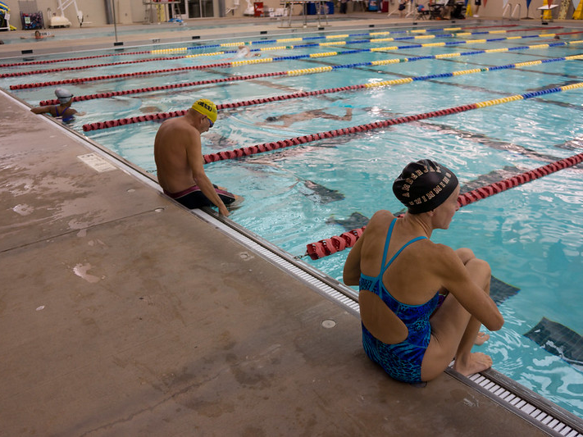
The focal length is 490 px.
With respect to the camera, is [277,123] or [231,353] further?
[277,123]

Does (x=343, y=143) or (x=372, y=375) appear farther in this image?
(x=343, y=143)

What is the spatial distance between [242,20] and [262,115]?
18.1 metres

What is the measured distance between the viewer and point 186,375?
1.92 meters

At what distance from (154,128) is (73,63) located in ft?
24.0

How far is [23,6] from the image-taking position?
1900cm

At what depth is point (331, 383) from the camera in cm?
188

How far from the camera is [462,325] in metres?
1.91

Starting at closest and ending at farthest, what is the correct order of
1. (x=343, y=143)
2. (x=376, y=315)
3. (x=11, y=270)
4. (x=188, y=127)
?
(x=376, y=315) → (x=11, y=270) → (x=188, y=127) → (x=343, y=143)

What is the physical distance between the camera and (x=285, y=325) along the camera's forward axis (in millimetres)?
2221

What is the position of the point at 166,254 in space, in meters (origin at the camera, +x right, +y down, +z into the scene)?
(-0.73, 0.21, 2.85)

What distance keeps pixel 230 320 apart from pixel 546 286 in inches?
85.7

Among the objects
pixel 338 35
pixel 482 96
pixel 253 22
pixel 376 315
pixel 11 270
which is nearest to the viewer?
pixel 376 315

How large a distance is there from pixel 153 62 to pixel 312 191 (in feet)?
31.4

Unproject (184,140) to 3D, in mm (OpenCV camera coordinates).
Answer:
(-766, -559, 3511)

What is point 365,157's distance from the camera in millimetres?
5588

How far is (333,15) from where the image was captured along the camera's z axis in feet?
90.5

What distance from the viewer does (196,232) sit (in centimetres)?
316

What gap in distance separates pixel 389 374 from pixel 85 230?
2.18 metres

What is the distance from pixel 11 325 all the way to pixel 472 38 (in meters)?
17.6

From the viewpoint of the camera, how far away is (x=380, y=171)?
516 centimetres

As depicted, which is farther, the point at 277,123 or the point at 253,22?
the point at 253,22

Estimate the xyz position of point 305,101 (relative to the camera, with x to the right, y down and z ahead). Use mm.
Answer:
(233, -1972, 8246)
